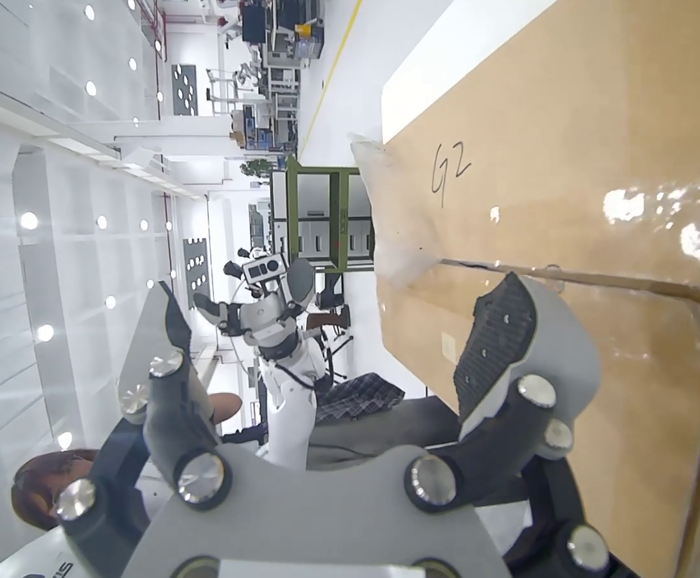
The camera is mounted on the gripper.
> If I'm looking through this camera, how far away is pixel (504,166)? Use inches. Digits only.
6.3
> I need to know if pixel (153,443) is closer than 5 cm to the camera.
Nope.
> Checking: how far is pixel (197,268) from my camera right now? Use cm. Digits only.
633.9
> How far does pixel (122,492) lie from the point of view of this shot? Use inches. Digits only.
2.6
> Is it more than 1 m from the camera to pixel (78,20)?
Yep.
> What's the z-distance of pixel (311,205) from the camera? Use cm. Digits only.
203.2
